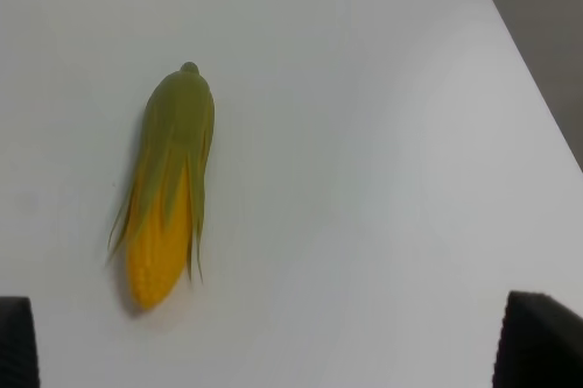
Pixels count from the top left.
Input: How far is the fingertip position from the cob located at (169, 185), in inches? Roughly is fine.
Output: Measured from the fingertips, the cob located at (169, 185) is 12 inches away.
